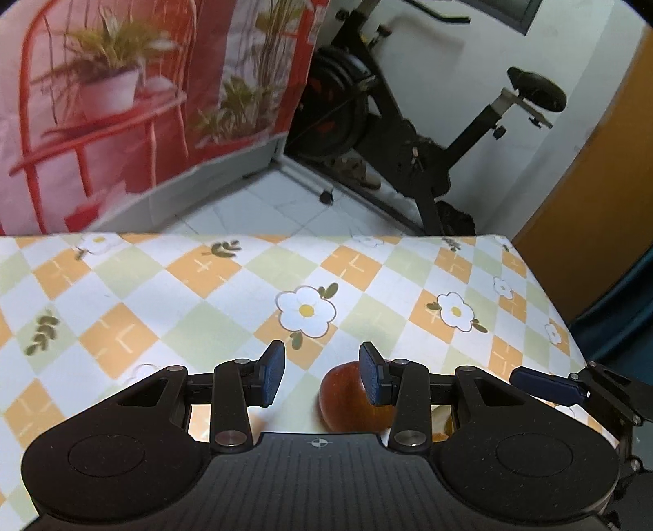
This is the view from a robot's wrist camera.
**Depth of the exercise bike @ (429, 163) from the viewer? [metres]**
0.990 m

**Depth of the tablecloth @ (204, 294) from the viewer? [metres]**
0.262 m

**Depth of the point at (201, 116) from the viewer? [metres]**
0.696 m

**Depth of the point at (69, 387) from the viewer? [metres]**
0.168 m

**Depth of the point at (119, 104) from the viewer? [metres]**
0.460 m

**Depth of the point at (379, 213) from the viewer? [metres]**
1.256 m

